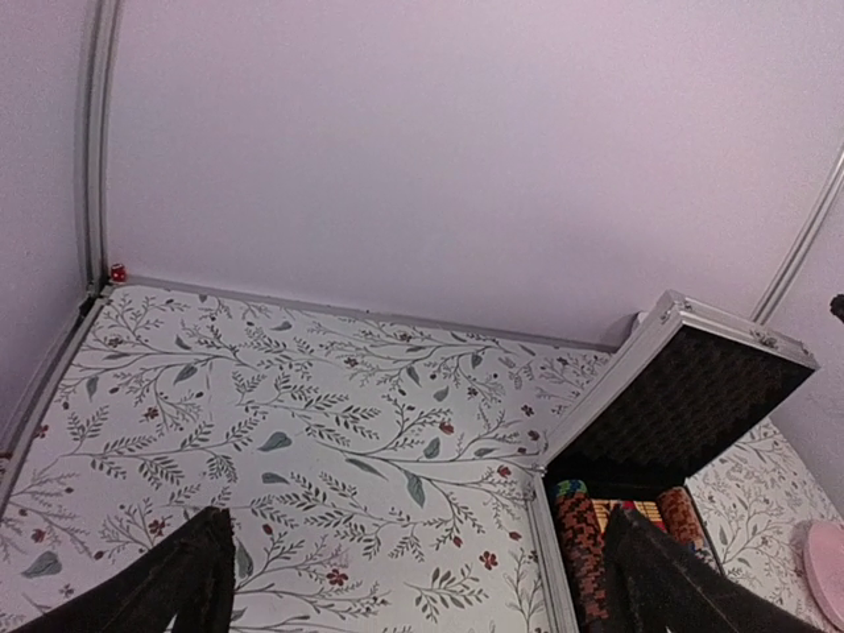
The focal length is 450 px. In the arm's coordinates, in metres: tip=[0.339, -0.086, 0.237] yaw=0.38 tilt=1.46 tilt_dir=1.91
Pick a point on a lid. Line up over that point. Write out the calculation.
Lid: at (686, 396)
Spot straight below the gripper: below the picture
Gap right in the picture ≈ 0.257 m
Gap up in the picture ≈ 0.187 m
Picture right, in the arm's axes = (cos(yaw), sin(yaw)) = (cos(0.38), sin(0.38)) = (0.929, 0.371)
Picture up, in the arm's axes = (-sin(yaw), cos(yaw)) = (-0.371, 0.929)
Move = gap right * picture right + gap up * picture up = 0.257 * (0.929, 0.371) + 0.187 * (-0.371, 0.929) = (0.169, 0.269) m
Target = tip + move = (0.339, -0.086) + (0.169, 0.269) = (0.508, 0.183) m
Length of the move = sqrt(0.169^2 + 0.269^2) = 0.318 m
Lined up before moving (within 0.02 m)? 0.318 >= 0.02, so no
